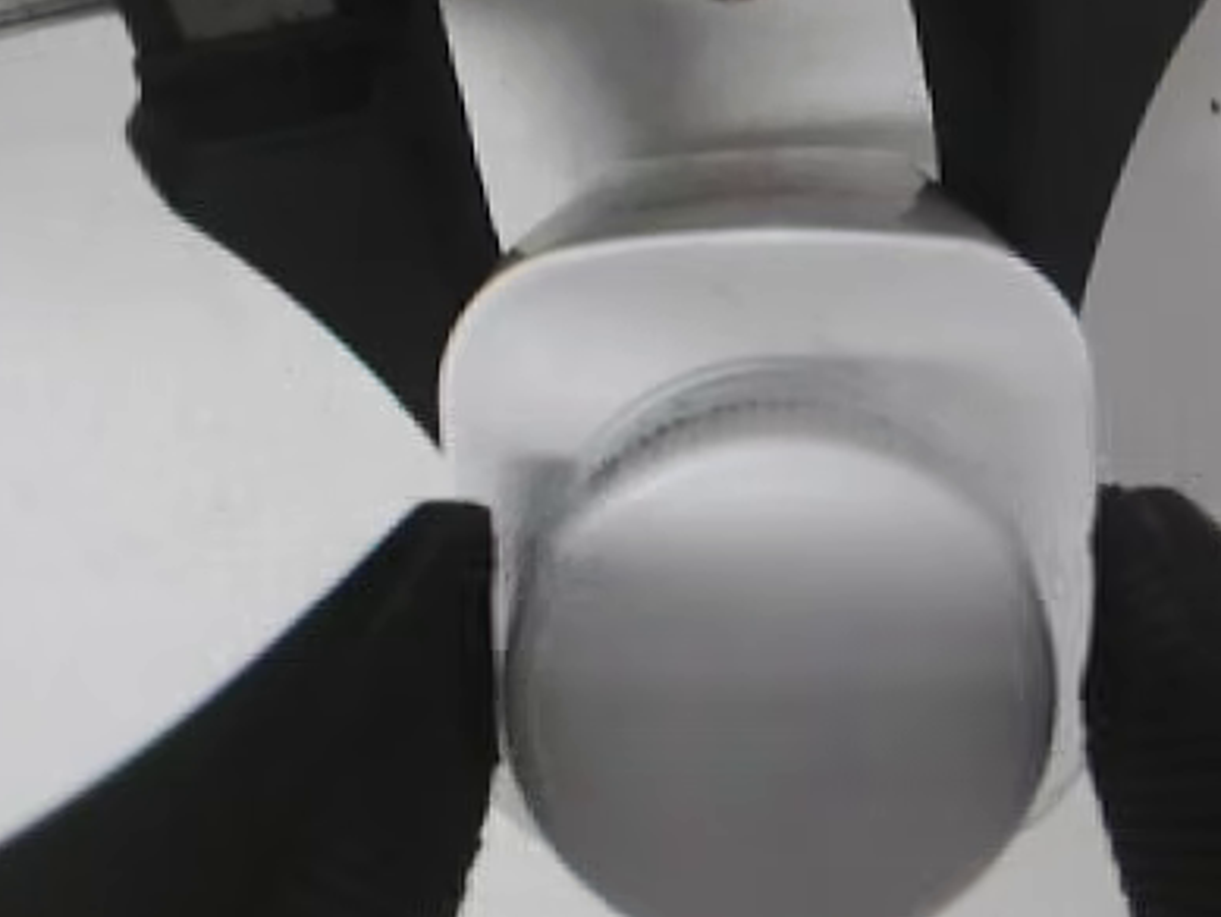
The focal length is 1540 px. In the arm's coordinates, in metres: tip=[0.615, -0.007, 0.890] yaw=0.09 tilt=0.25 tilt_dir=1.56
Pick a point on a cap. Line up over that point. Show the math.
Cap: pixel (776, 695)
Where the gripper would land: (799, 614)
Gap right in the picture ≈ -0.002 m
Gap up in the picture ≈ 0.001 m
Picture right, in the arm's axes = (cos(yaw), sin(yaw)) = (cos(0.09), sin(0.09)) = (0.996, 0.090)
Picture up, in the arm's axes = (-sin(yaw), cos(yaw)) = (-0.090, 0.996)
Move = gap right * picture right + gap up * picture up = -0.002 * (0.996, 0.090) + 0.001 * (-0.090, 0.996) = (-0.002, 0.001) m
Goal = tip + move = (0.615, -0.007) + (-0.002, 0.001) = (0.613, -0.006) m
Distance to move = sqrt((-0.002)^2 + 0.001^2) = 0.002 m
Already lined up (within 0.02 m)? 0.002 < 0.02, so yes
